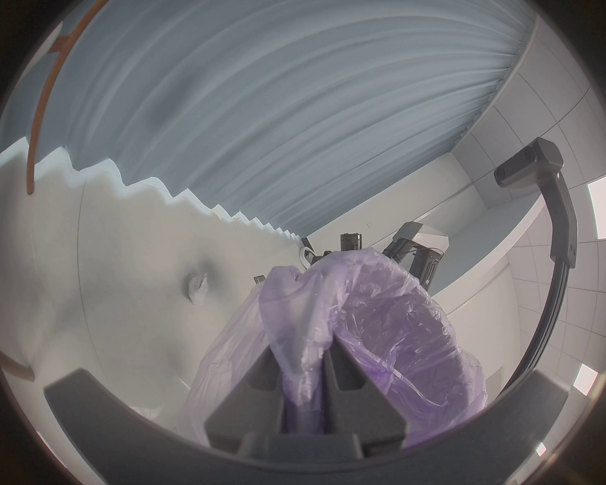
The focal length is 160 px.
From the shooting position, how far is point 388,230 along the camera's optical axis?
2155mm

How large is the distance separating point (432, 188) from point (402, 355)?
8.932 feet

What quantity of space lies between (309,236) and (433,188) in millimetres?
1997

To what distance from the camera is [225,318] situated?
575mm

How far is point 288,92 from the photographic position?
0.436 meters

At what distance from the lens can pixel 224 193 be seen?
28.91 inches

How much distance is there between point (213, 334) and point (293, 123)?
0.877m

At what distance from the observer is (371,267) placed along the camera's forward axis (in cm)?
13.7

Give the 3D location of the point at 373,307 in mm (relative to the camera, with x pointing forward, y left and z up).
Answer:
(157, -75, -67)

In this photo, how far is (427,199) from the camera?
199.5 centimetres

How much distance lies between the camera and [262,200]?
1.004 metres

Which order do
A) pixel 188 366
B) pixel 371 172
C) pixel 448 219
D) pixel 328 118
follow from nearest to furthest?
pixel 188 366, pixel 328 118, pixel 371 172, pixel 448 219

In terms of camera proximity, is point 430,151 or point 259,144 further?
point 430,151

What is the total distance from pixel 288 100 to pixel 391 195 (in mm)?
2123

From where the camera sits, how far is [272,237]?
144.0 centimetres

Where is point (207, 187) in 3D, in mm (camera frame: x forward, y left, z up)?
(693, 452, 265)

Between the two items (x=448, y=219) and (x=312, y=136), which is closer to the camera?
(x=312, y=136)

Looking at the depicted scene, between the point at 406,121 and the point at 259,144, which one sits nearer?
the point at 259,144

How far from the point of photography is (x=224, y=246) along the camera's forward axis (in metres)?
0.794

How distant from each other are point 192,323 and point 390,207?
8.043 ft

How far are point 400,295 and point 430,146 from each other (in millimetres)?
2097

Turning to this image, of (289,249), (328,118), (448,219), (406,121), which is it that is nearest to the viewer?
(328,118)

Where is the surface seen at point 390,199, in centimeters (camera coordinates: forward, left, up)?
(211.4, -125.3, 62.1)
